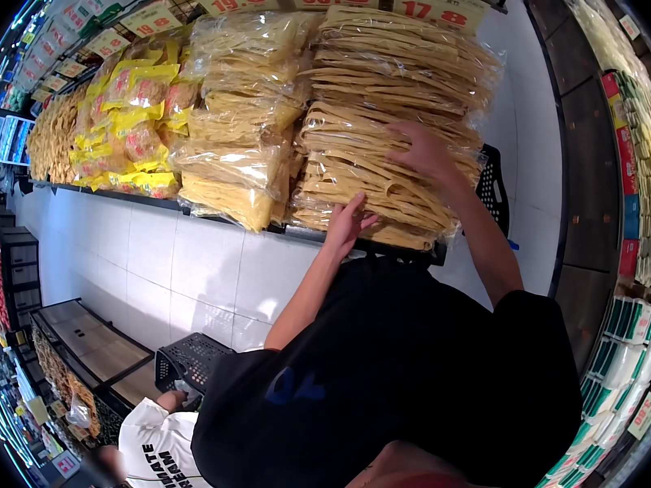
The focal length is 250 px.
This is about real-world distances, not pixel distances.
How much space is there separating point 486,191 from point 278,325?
114.5cm

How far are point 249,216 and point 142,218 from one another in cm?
182.7

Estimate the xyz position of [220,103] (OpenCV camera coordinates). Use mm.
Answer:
(-288, -387, 567)

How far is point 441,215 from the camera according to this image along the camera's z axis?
512 millimetres

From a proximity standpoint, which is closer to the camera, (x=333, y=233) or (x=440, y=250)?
(x=333, y=233)

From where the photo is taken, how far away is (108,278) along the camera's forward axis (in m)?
1.932

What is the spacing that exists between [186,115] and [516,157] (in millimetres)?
1979

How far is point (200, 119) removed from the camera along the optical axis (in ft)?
1.813

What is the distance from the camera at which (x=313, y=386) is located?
23.3 cm

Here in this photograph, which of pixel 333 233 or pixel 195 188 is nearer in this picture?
pixel 333 233

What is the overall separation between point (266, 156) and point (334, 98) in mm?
213

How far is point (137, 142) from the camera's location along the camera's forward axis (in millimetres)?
549

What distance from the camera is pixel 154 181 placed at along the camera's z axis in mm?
636

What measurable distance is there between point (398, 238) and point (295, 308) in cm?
32.8

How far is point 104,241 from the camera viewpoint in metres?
1.919

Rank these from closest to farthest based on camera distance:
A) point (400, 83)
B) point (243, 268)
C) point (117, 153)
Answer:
point (400, 83) → point (117, 153) → point (243, 268)

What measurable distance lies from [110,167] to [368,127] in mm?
833

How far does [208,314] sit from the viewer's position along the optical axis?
5.537ft

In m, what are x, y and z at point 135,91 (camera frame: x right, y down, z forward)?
(-0.600, -0.487, 0.505)

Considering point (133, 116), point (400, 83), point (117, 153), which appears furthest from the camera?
point (117, 153)

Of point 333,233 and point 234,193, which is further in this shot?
point 234,193

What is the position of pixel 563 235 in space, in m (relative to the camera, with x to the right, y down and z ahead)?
(1.779, -0.064, 1.221)

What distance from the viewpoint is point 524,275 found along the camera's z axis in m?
1.349
